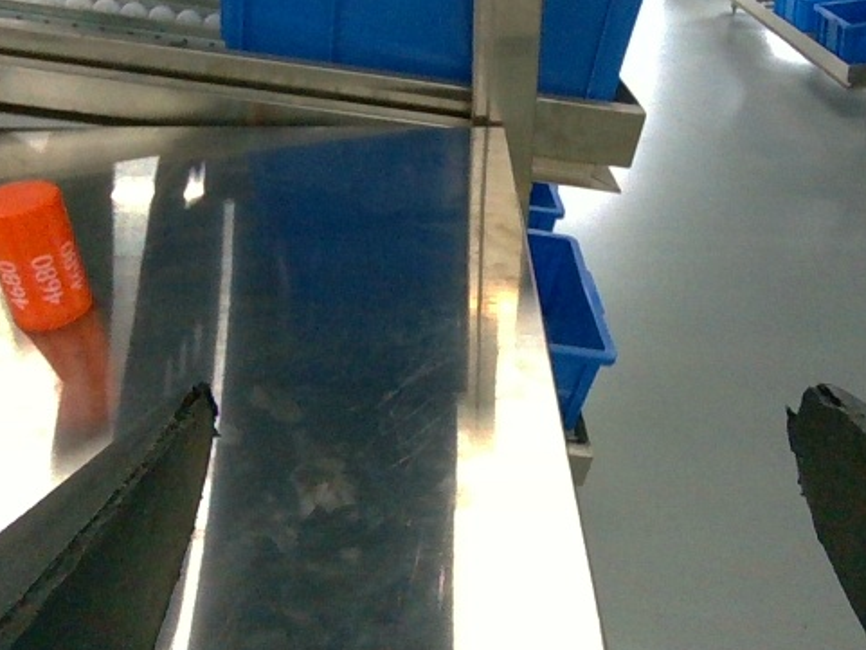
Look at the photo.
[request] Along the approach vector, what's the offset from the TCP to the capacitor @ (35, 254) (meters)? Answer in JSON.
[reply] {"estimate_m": 0.282}
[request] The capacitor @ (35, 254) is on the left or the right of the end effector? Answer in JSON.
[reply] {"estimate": "left"}
